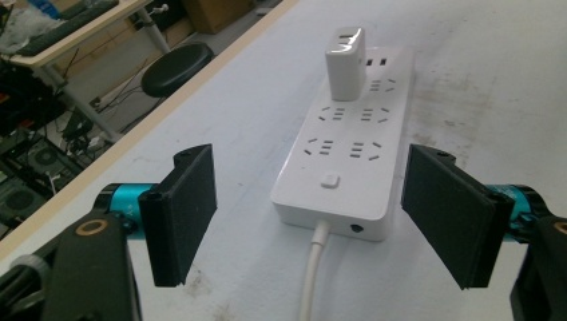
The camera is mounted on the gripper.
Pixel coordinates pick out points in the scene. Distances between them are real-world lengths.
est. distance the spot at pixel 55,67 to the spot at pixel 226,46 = 115 centimeters.
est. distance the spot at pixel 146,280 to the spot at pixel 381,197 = 20 centimeters.
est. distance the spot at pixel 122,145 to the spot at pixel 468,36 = 46 centimeters.
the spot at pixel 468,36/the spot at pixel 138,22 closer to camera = The spot at pixel 468,36.
